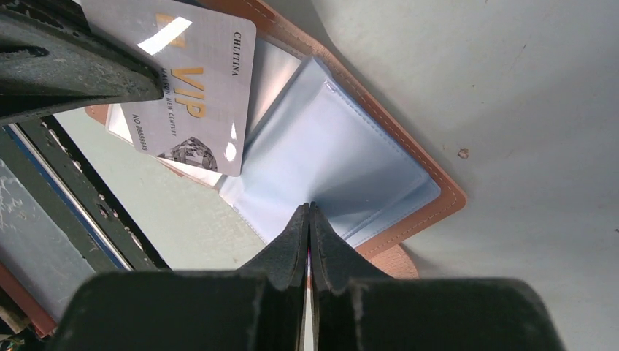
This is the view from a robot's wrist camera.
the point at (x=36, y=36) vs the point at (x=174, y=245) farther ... the point at (x=174, y=245)
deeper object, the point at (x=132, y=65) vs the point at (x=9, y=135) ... the point at (x=9, y=135)
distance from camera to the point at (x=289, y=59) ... 11.7 cm
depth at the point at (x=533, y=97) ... 9.9 cm
